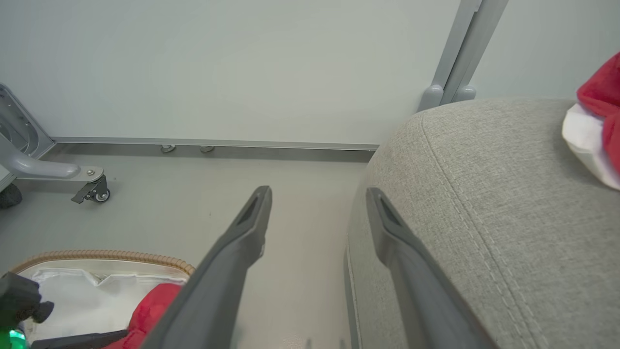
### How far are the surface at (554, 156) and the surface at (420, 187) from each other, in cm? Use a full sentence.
Measured in 3D, the distance from the surface at (554, 156) to the surface at (420, 187) is 8.8 cm.

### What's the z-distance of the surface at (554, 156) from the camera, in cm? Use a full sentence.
From the viewpoint of this photo, the surface at (554, 156) is 15.5 cm away.

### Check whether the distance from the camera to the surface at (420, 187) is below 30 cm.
Yes.

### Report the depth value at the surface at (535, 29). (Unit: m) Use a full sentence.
The distance between the lens and the surface at (535, 29) is 0.394 m.

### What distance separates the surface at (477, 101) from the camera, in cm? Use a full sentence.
The surface at (477, 101) appears at a camera distance of 23.5 cm.

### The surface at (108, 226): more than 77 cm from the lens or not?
No.

